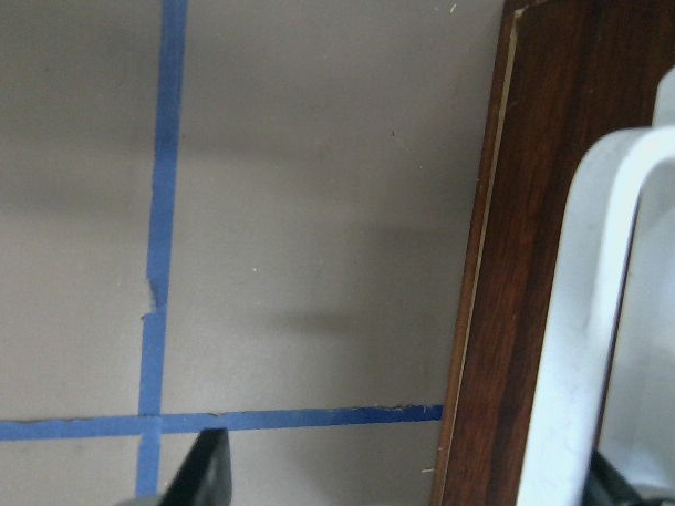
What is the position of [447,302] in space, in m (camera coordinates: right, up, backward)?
(0.063, -0.028, -0.291)

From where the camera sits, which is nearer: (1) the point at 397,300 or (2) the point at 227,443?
(2) the point at 227,443

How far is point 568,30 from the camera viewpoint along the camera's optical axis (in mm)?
225

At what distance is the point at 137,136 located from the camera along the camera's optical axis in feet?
0.744

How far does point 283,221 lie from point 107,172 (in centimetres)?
8.2

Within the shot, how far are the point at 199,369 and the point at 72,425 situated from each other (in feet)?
0.199

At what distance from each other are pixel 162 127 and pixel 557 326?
0.183 m

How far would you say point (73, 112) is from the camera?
21.7 centimetres

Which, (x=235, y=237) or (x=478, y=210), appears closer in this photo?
(x=235, y=237)

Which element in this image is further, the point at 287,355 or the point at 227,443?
the point at 287,355

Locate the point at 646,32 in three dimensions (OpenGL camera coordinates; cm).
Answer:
(11.5, 8.2, -18.6)

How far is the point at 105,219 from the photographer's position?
0.228 m

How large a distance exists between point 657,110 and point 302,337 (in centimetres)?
18.4

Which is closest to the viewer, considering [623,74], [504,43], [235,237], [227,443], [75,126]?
[227,443]

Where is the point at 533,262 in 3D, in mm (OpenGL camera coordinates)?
(91, -5, -236)

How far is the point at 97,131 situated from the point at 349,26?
126 mm

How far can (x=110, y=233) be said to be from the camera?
230 mm

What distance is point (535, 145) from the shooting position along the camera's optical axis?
9.46 inches

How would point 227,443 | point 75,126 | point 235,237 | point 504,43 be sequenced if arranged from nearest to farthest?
point 227,443 → point 75,126 → point 235,237 → point 504,43

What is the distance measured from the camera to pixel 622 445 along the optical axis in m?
0.168

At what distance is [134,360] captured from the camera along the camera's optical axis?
9.53 inches

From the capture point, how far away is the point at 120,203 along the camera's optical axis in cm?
22.9

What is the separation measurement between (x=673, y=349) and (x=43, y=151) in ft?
0.814
